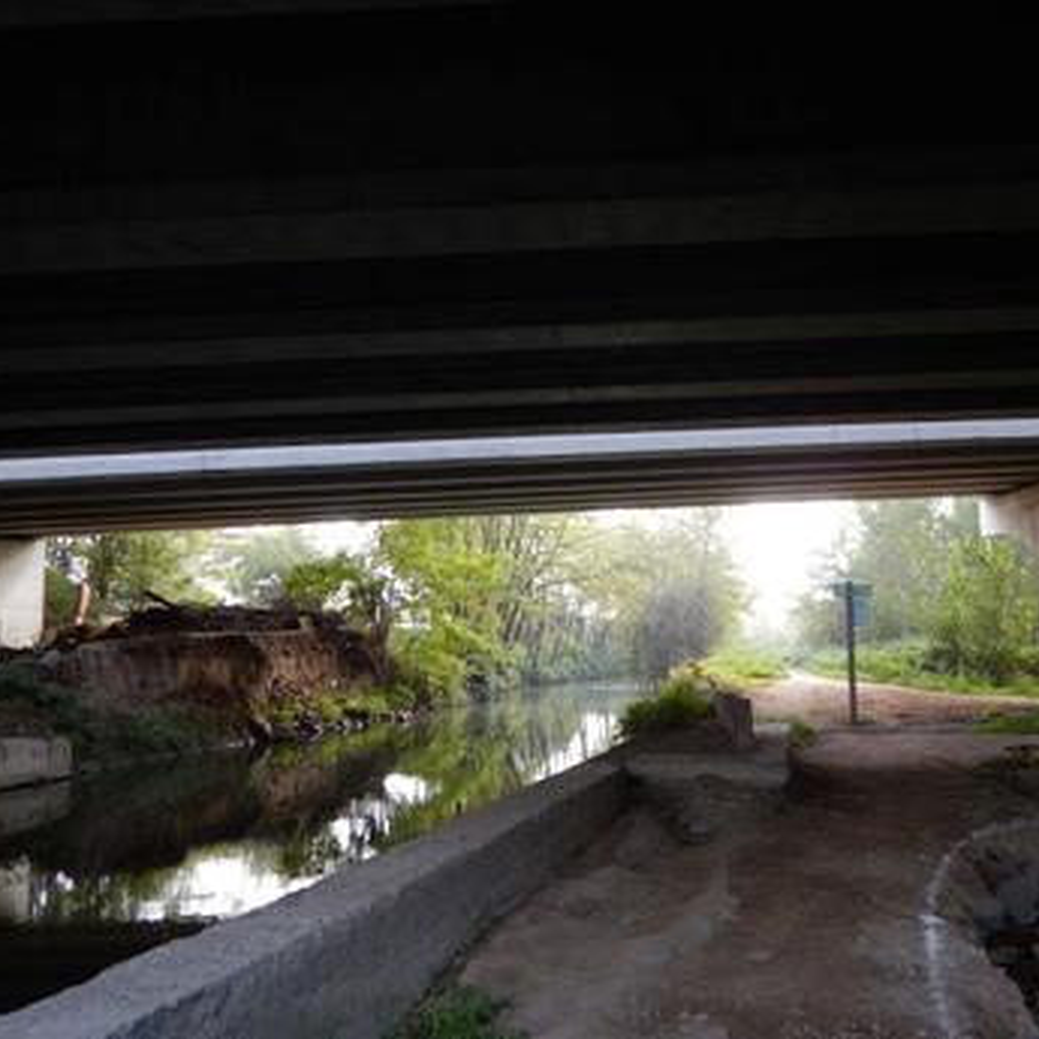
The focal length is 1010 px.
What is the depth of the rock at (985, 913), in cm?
662.9
